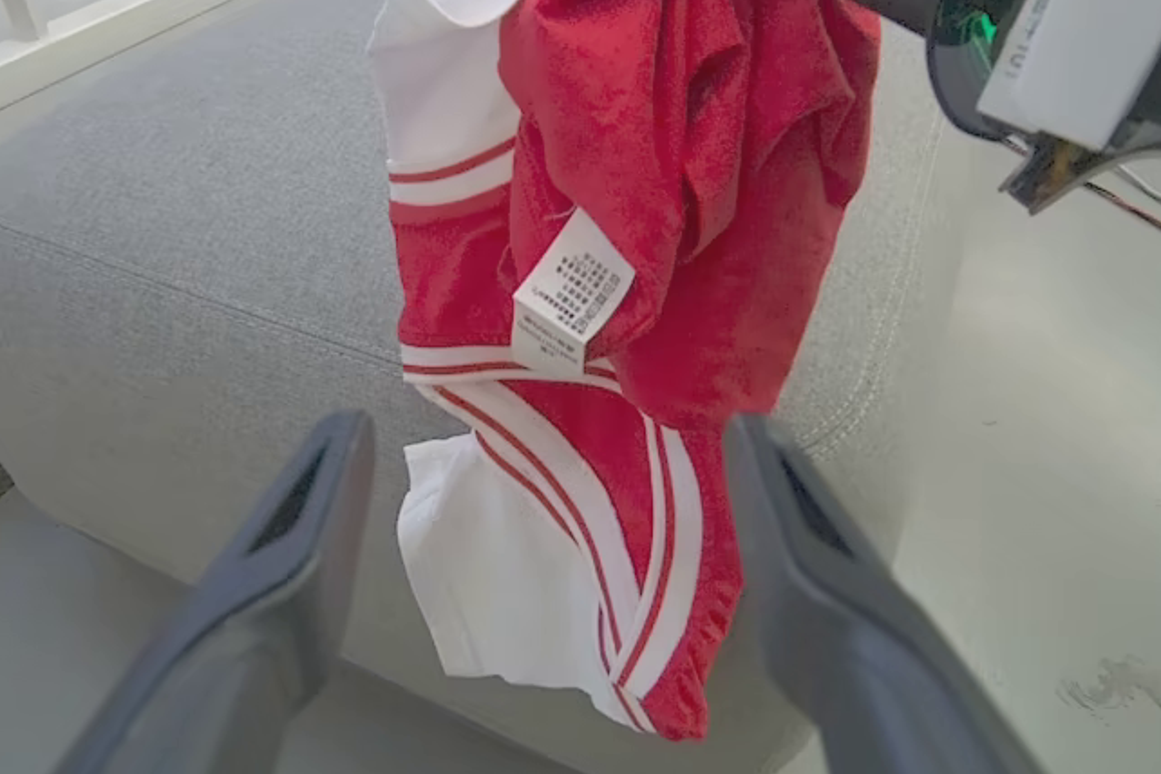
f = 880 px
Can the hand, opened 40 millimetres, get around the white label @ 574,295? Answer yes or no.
yes
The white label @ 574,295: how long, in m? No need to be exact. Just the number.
0.04
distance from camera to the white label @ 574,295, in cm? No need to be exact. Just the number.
22
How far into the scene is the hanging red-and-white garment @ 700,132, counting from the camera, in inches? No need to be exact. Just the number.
9
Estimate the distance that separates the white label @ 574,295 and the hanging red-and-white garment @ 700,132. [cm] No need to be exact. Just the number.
5
